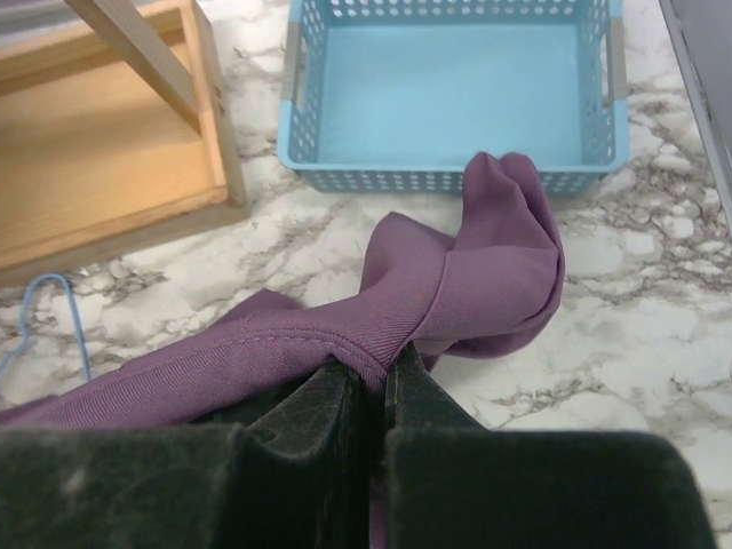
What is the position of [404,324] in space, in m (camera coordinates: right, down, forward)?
(0.010, 0.013, 0.132)

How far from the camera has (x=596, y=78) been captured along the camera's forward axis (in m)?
0.450

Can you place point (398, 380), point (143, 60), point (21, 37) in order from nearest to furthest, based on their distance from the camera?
point (398, 380), point (143, 60), point (21, 37)

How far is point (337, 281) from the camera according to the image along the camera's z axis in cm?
49.3

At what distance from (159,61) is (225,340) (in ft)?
1.279

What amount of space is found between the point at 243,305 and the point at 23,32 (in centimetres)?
44.8

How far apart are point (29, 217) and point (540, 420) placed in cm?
56.2

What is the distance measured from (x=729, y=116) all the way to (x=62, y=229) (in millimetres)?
707

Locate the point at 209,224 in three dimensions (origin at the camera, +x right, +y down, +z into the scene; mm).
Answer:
(-156, -50, 510)

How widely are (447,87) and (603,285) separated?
0.838ft

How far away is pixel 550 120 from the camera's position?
1.613 ft

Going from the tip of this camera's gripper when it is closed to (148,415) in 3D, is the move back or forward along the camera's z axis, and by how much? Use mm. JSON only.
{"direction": "back", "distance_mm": 26}

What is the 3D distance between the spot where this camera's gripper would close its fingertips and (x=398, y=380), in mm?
49

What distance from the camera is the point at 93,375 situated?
1.669 feet

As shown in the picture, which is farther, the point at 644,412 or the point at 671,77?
the point at 671,77

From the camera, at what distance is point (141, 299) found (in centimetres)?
51.8

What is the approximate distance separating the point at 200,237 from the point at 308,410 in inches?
18.43

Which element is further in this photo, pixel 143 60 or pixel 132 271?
pixel 132 271

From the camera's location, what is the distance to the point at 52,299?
531 millimetres

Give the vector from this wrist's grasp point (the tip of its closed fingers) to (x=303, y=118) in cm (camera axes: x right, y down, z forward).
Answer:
(-6.3, -16.7, 32.6)

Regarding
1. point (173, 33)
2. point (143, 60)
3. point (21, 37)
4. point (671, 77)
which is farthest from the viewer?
point (21, 37)

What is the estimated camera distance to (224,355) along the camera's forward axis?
120 mm

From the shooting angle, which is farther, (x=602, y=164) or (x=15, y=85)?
(x=15, y=85)

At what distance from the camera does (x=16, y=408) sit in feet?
1.570

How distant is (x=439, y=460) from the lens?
0.032m

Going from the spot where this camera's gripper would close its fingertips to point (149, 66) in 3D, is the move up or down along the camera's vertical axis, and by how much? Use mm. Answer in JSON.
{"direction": "up", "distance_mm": 190}

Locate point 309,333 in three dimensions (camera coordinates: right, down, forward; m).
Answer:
(-0.013, 0.014, 0.117)
